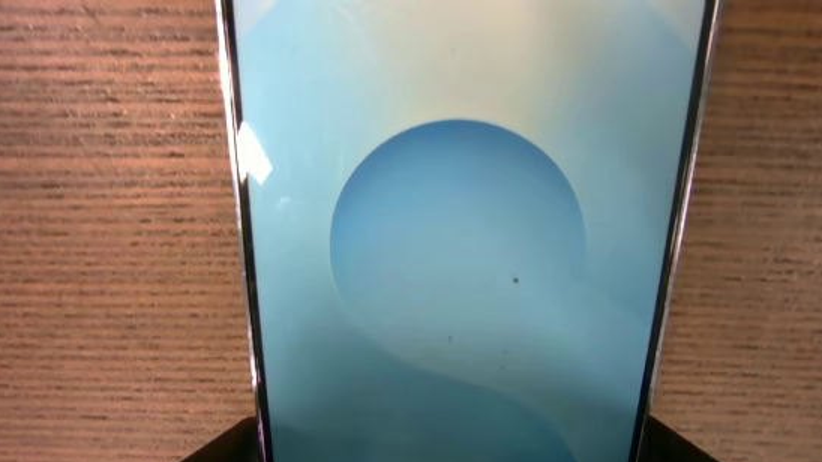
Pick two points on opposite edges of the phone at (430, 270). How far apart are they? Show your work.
Actual size ≈ 7.3 cm
Edge pixels: (245, 270), (671, 270)
Apparent size = 671 - 245 = 426 px
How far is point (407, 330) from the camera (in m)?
0.085
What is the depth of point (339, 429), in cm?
9.1
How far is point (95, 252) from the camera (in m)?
0.088
